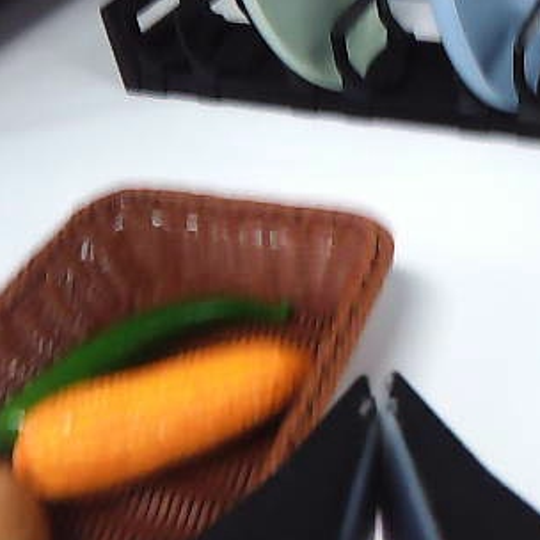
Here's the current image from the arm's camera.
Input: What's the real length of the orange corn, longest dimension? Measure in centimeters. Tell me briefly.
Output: Looks like 13.6 cm.
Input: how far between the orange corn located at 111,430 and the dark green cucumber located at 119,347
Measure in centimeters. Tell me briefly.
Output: 7.0 cm or so.
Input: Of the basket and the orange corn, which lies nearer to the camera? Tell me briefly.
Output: That's the orange corn.
